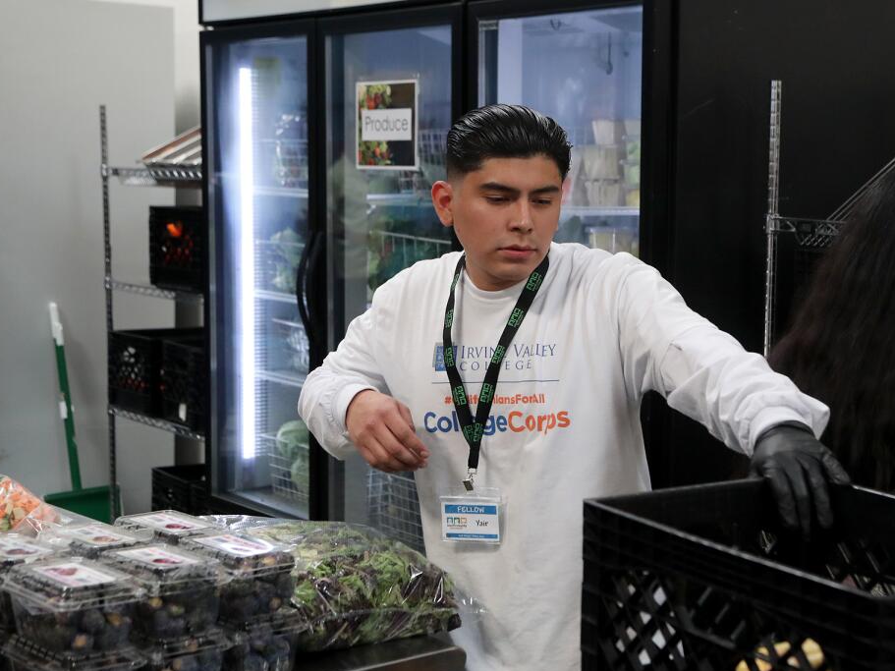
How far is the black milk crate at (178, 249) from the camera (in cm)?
506.6
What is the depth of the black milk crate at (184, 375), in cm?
505.9
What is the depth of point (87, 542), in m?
1.905
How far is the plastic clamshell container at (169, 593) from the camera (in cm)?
172.0
